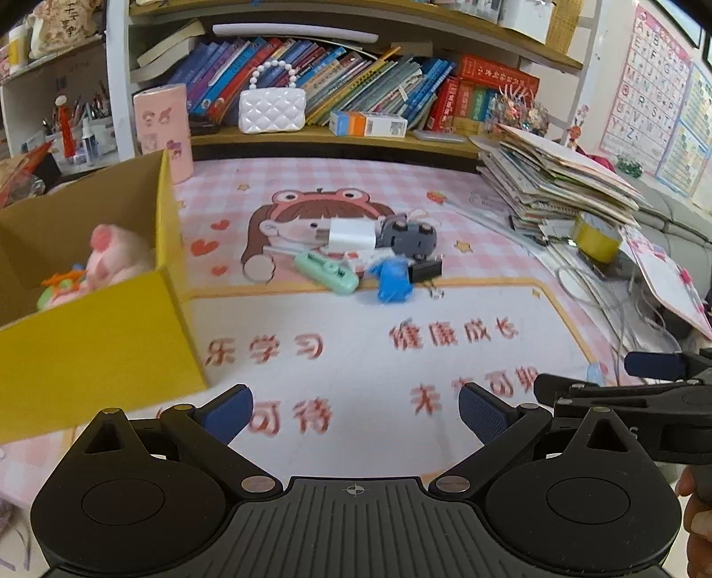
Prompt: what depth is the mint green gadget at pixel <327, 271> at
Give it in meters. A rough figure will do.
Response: The camera is 0.33 m from the mint green gadget at pixel <327, 271>.

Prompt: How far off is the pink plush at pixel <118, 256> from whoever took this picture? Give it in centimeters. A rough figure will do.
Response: Depth: 22 cm.

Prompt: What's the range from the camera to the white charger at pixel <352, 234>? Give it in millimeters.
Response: Looks like 359 mm.

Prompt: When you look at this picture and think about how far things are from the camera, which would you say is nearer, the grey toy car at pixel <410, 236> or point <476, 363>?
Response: Point <476, 363>, it seems.

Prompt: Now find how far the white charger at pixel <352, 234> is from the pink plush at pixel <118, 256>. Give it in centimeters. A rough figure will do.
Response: 24 cm or so.

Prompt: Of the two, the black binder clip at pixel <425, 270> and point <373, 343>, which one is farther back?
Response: The black binder clip at pixel <425, 270> is farther.

